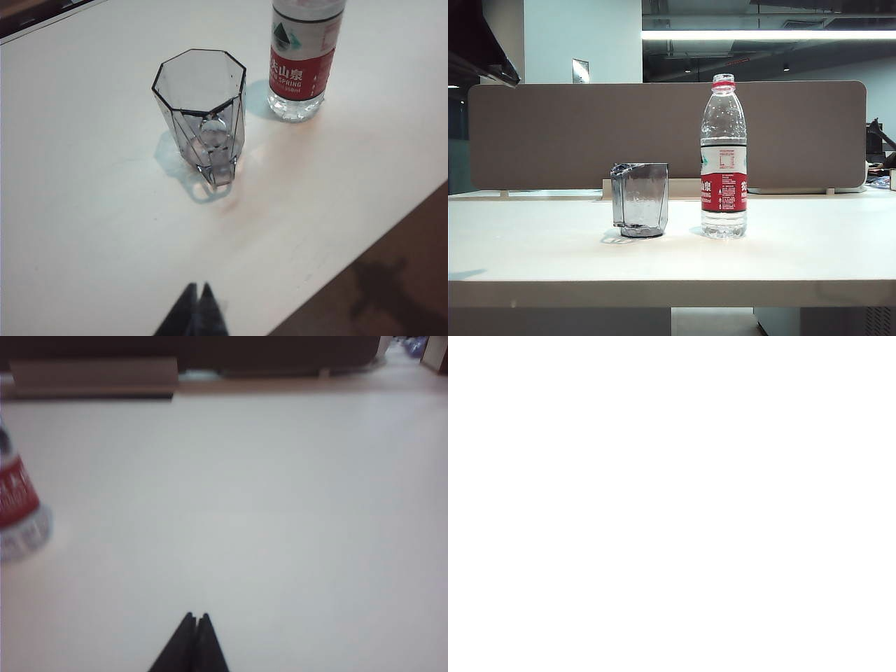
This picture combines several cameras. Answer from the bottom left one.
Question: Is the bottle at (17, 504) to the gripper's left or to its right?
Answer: left

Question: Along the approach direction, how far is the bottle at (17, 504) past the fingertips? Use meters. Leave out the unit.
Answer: 0.163

